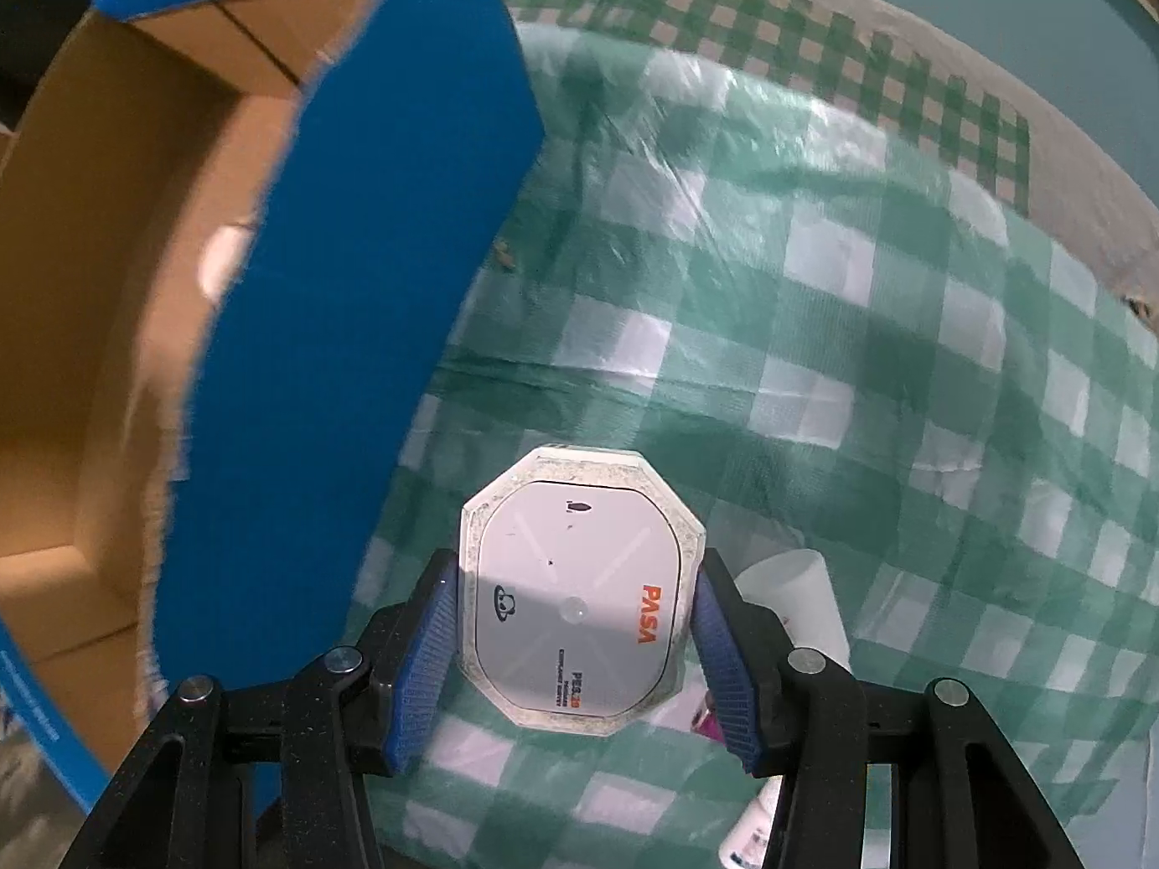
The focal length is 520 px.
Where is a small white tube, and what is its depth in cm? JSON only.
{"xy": [751, 836], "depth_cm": 14.6}
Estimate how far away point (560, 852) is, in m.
0.176
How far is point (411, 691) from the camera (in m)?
0.071
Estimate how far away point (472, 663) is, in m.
0.101
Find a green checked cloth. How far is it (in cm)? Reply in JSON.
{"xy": [929, 410], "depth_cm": 16.1}
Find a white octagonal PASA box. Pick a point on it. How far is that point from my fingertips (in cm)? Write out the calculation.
Where the fingertips would meet: pixel (578, 573), depth ≈ 12.9 cm
White octagonal PASA box: pixel (580, 592), depth ≈ 9.8 cm
Ahead = object depth - fingertip depth = 9.8 - 12.9 = -3.1 cm
Right of the fingertips ≈ 0.0 cm
Down from the fingertips ≈ -0.5 cm
Distance = √(ahead² + right² + down²) = √((-3.1)² + 0.0² + (-0.5)²) = 3.1 cm
